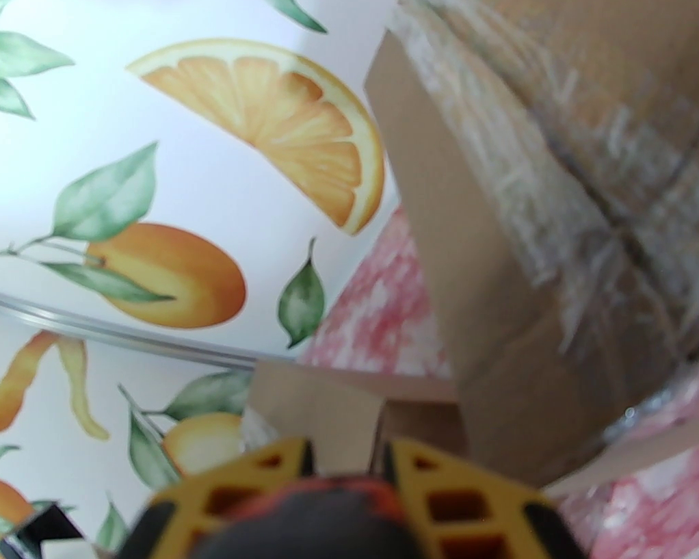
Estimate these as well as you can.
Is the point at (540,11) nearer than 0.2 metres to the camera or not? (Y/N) Y
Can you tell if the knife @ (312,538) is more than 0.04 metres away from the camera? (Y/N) Y
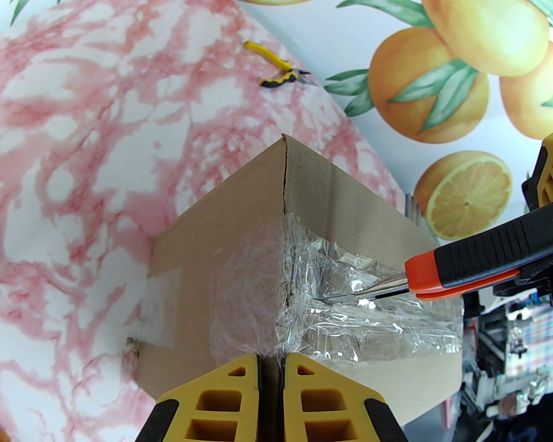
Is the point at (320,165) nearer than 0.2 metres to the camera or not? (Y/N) Y
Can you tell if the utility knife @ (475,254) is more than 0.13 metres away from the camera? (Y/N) N
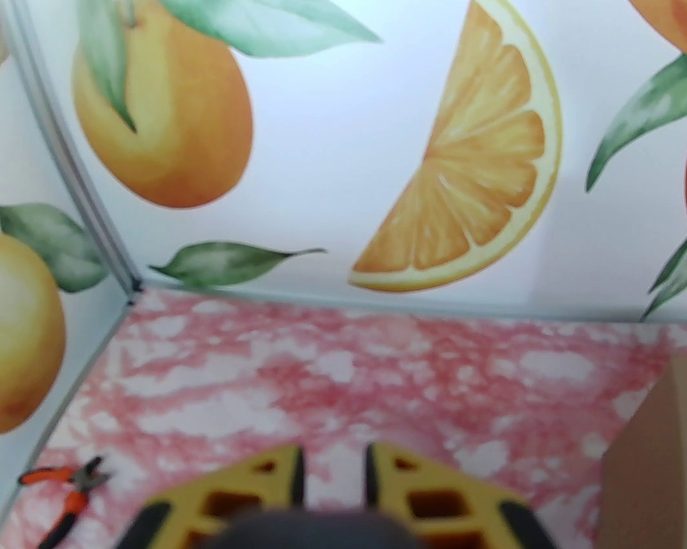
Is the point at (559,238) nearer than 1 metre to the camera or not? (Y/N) Y
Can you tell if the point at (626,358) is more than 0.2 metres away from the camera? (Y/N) Y
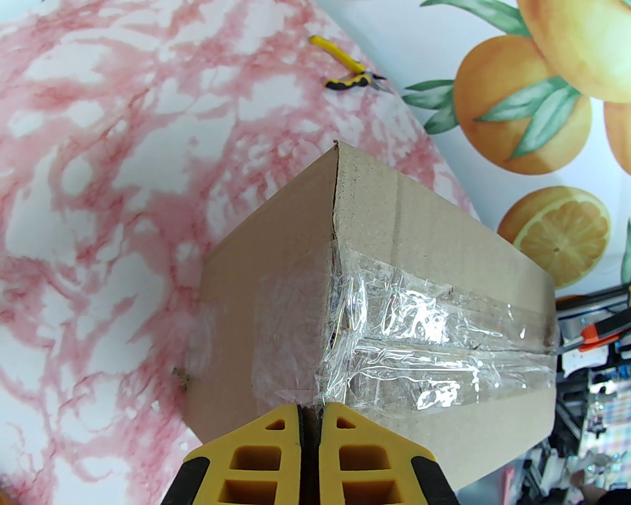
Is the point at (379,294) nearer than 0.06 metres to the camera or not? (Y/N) N
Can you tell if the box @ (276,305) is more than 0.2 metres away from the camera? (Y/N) N
